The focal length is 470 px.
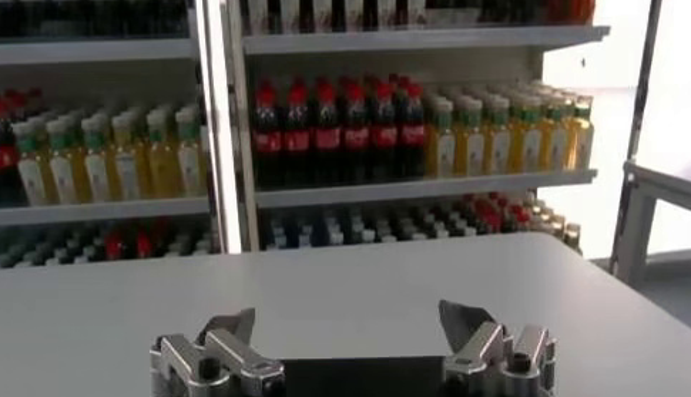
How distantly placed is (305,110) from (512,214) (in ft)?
2.024

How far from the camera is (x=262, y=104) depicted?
1.105 meters

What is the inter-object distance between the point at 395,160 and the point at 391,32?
11.81 inches

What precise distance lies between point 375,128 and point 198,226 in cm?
59.0

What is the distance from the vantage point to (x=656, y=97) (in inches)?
75.79

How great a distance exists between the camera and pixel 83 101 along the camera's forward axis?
4.414ft

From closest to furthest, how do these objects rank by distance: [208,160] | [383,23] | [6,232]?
[208,160] → [383,23] → [6,232]

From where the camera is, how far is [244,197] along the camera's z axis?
44.22 inches

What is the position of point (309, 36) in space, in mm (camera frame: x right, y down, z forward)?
(-80, -362, 1064)

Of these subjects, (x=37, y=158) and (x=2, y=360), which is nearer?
(x=2, y=360)

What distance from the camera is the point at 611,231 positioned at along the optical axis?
195.7 cm

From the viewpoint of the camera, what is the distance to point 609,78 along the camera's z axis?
176.3 cm

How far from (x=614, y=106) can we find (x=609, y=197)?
362 millimetres

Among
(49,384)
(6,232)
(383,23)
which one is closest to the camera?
(49,384)

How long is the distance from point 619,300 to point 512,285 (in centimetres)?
10.3

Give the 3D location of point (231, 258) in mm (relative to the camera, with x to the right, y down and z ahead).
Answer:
(-146, 77, 599)

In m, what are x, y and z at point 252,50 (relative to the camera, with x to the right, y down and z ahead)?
(-0.206, -0.328, 1.054)

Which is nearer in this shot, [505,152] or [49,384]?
[49,384]

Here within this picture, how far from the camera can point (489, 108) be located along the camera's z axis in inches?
46.22

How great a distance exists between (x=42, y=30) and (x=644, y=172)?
4.428 feet

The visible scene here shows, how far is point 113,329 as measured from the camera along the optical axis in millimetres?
451

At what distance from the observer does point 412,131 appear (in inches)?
45.43

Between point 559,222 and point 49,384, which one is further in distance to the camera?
point 559,222
